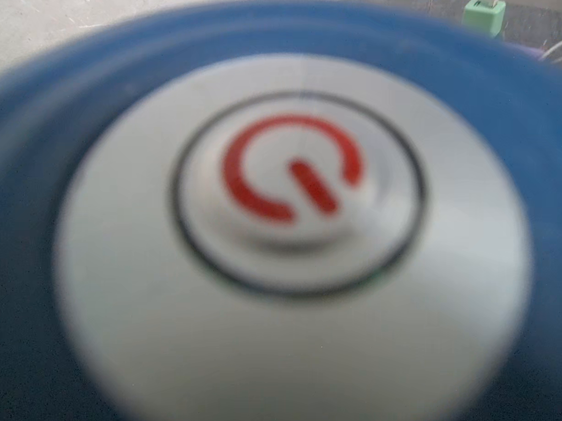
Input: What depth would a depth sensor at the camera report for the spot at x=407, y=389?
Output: 7.2 centimetres
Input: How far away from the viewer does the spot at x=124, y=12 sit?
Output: 43.0 centimetres
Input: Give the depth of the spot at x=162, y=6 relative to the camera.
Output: 45.4 centimetres
